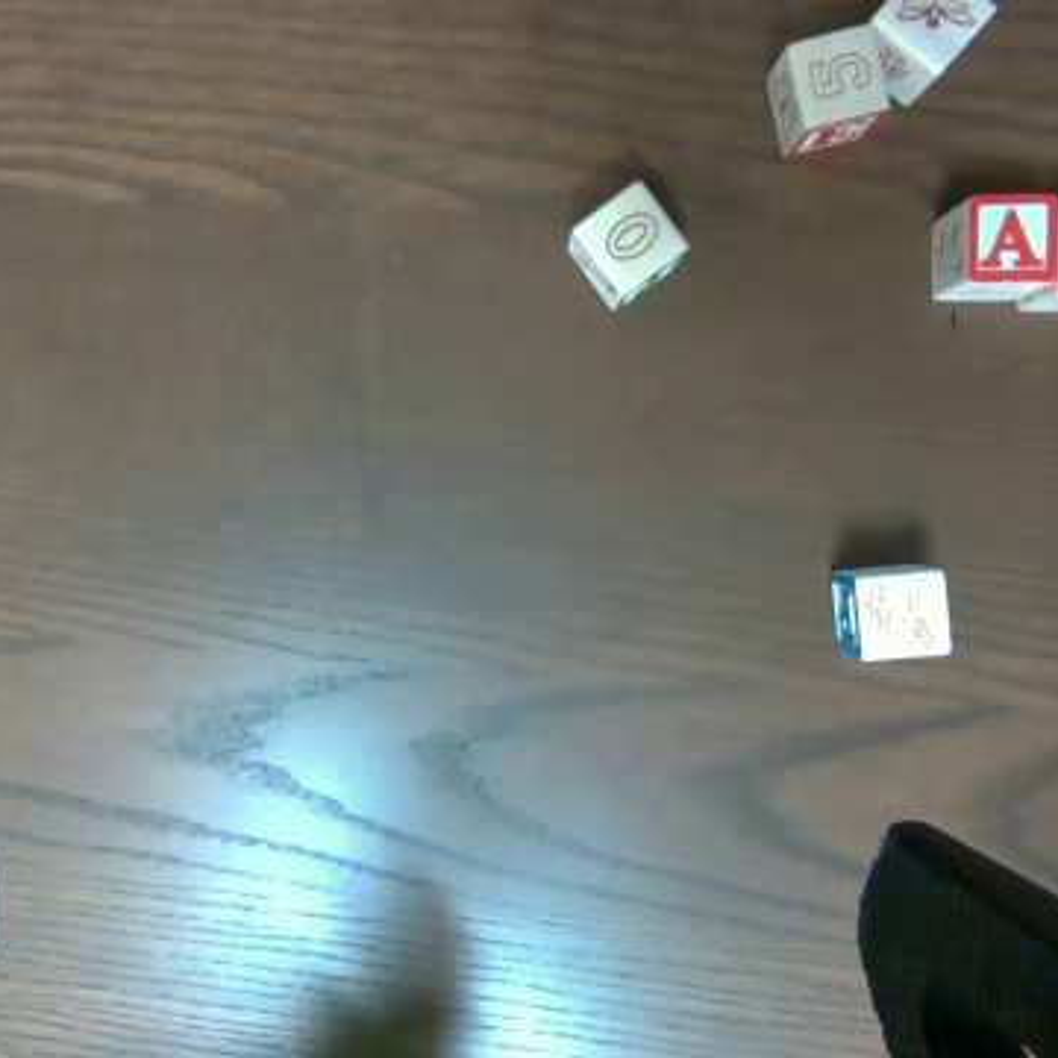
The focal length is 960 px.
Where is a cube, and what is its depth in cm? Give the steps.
Pixel: (889, 598)
Edge pixels: (888, 569), (895, 660)
Size in the image = √((895 − 888)² + (660 − 569)²) = 91 px
Actual size ≈ 3.2 cm
Distance from the camera = focal length × actual size ÷ size in the image = 960 × 3.2 ÷ 91 = 33.8 cm
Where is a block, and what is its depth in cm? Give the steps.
Pixel: (627, 245)
Edge pixels: (586, 276), (669, 215)
Size in the image = √((669 − 586)² + (276 − 215)²) = 103 px
Actual size ≈ 3.5 cm
Distance from the camera = focal length × actual size ÷ size in the image = 960 × 3.5 ÷ 103 = 32.6 cm
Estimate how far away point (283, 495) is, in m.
0.38
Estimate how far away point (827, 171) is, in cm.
35.7
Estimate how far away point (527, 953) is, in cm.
37.9
